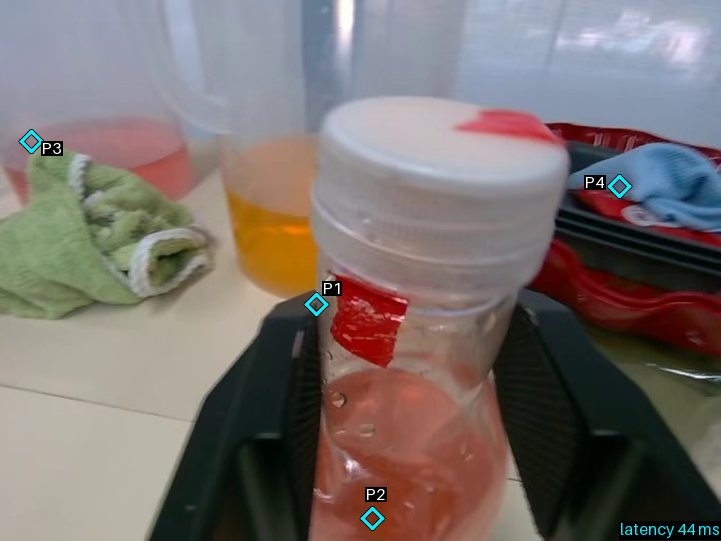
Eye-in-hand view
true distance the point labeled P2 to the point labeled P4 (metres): 0.26
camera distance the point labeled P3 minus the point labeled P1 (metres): 0.26
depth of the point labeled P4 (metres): 0.28
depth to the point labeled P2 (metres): 0.09
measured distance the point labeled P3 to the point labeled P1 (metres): 0.37
